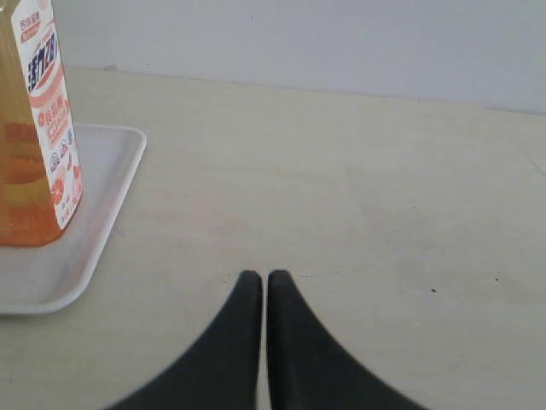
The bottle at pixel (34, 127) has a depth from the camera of 11.8 in.
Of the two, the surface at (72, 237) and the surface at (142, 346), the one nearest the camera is the surface at (142, 346).
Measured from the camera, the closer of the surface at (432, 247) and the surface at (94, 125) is the surface at (432, 247).
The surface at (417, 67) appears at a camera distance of 25.9 in.
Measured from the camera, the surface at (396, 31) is 24.6 in away.
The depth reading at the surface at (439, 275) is 14.5 in.
